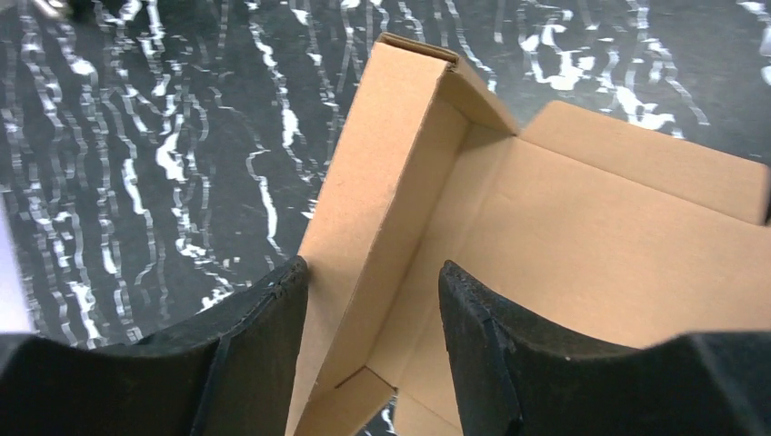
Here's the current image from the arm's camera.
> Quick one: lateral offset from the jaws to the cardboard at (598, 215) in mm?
Right by 129mm
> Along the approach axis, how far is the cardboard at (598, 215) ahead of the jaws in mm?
64mm
